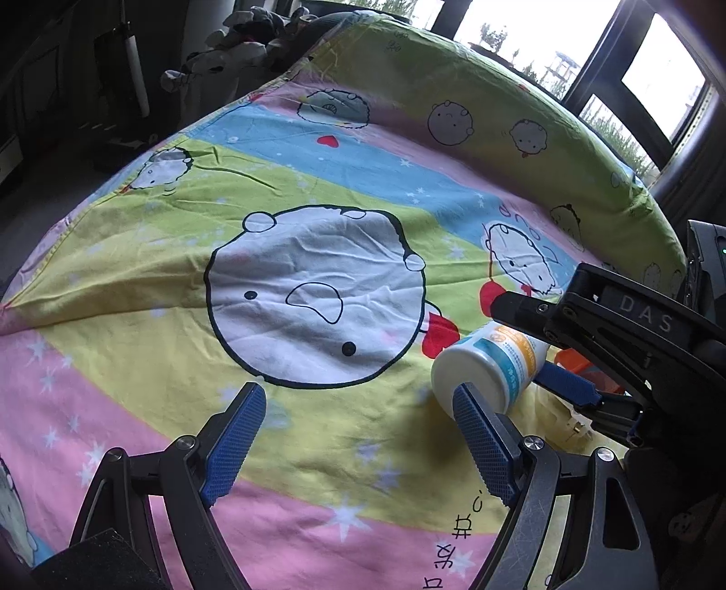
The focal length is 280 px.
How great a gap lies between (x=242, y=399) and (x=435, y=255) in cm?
19.2

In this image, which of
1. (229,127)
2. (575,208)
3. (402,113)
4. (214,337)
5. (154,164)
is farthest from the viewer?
(575,208)

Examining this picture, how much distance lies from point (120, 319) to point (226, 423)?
0.118 metres

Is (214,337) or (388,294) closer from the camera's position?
(214,337)

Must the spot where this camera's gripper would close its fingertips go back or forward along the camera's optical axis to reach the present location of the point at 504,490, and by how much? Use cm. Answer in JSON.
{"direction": "back", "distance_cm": 6.8}

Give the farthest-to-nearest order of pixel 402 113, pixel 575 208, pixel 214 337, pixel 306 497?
pixel 575 208 → pixel 402 113 → pixel 214 337 → pixel 306 497

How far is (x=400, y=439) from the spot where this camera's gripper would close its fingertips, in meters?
0.046

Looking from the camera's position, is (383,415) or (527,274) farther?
(527,274)

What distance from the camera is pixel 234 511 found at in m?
0.099

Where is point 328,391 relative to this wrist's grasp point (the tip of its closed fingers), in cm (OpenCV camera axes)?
(-1.7, 1.0, 1.8)

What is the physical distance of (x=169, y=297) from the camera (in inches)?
5.66

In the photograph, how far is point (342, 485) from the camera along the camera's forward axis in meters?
0.123

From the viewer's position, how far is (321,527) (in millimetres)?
107

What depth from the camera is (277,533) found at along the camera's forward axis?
0.323ft

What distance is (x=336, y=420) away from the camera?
0.141 metres

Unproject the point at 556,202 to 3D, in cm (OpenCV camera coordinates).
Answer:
(35.7, -19.8, 39.1)

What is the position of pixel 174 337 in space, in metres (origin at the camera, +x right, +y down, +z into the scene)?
(-0.108, 0.016, 0.137)

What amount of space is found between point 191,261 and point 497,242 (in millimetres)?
287

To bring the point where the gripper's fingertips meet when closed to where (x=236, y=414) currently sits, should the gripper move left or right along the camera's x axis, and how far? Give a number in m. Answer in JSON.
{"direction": "left", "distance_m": 0.044}

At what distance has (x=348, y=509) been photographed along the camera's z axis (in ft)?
0.384

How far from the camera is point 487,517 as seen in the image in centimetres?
12.6

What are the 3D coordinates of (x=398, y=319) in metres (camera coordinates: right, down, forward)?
(0.025, 0.006, 0.186)

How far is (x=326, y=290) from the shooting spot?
0.181 meters

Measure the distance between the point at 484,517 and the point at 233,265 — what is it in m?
0.223

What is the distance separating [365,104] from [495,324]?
36.7 centimetres

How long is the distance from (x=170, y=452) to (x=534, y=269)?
0.333 meters

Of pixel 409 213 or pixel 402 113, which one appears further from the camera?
pixel 402 113
